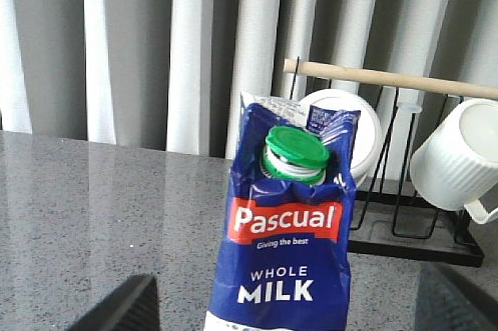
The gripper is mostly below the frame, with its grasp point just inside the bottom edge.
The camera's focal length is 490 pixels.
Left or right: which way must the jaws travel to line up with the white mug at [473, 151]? right
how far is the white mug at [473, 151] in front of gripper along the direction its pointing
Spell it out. thirty-two centimetres
